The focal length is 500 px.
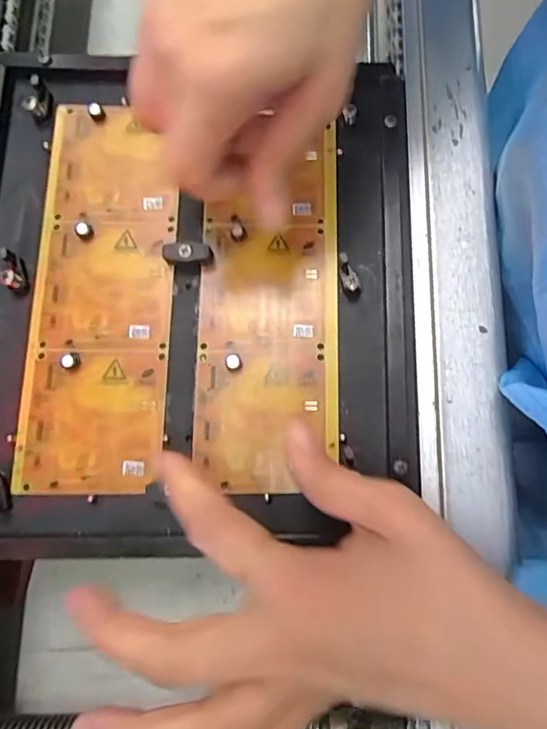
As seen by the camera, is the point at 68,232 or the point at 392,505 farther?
the point at 68,232

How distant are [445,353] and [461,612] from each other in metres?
0.127

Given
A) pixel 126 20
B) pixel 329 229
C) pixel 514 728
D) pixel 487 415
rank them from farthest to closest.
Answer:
pixel 126 20 → pixel 329 229 → pixel 487 415 → pixel 514 728

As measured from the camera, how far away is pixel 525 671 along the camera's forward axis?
0.546 feet

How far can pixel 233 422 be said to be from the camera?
0.864ft

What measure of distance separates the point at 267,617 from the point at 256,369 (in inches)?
4.80

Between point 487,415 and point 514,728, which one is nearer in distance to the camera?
point 514,728

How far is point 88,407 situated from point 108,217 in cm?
10.4

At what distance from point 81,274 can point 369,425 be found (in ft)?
0.566

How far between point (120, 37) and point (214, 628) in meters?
0.462

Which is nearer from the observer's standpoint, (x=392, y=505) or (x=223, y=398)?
(x=392, y=505)

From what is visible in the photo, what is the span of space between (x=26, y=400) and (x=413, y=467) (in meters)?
0.197

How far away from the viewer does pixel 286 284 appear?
275 mm

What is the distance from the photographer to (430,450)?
0.823ft

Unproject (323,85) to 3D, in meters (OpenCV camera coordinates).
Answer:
(0.020, -0.108, 0.190)

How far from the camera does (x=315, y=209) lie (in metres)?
0.280

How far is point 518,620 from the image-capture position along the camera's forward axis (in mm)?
170

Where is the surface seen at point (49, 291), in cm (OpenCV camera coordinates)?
(-11.6, -3.9, 28.0)

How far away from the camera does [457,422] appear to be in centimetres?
24.8

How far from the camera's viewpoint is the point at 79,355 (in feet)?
0.900

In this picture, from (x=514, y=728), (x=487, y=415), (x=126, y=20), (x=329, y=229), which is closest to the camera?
(x=514, y=728)

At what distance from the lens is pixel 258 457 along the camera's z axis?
0.855 feet

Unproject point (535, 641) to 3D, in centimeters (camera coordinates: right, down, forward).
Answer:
(8.9, 9.4, 16.6)
